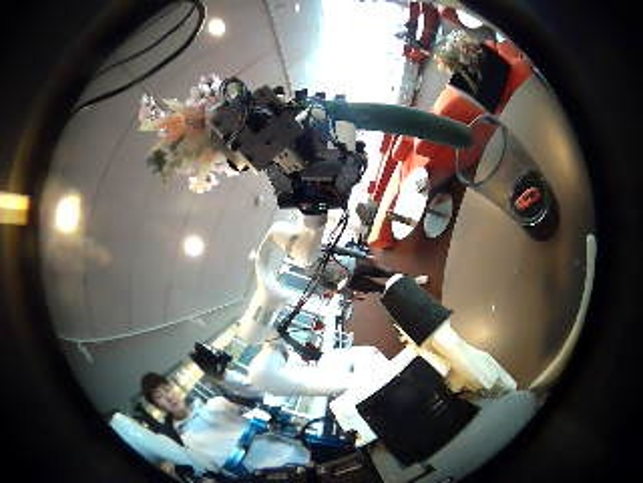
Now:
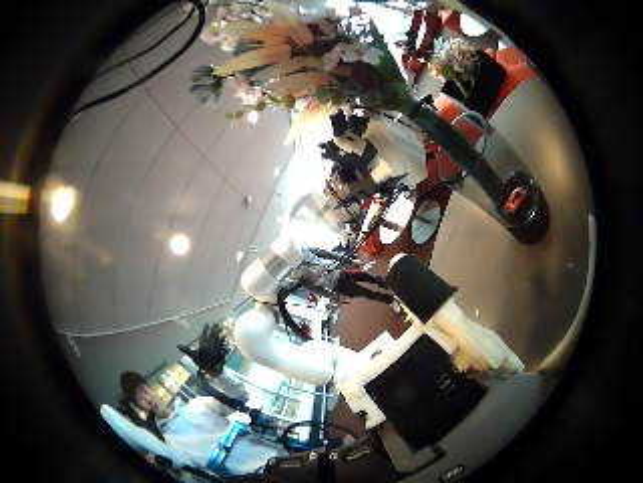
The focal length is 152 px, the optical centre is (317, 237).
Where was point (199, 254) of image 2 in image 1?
[213, 254]
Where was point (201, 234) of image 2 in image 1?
[214, 235]
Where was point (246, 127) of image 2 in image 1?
hidden
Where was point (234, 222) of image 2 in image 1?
[246, 221]
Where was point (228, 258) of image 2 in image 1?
[241, 257]
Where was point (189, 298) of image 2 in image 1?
[205, 298]
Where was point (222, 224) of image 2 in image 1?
[234, 224]
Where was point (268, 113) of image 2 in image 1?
hidden
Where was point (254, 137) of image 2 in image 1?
hidden
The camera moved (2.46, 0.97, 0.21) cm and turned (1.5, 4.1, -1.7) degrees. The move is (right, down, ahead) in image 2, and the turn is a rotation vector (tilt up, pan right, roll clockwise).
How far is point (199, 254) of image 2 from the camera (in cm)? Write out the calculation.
Match in image 1: (213, 254)
Lens distortion: too large to triangulate
Depth ≈ 199.6 cm
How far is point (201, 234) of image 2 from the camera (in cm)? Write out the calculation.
Match in image 1: (214, 235)
Lens distortion: too large to triangulate
Depth ≈ 196.1 cm
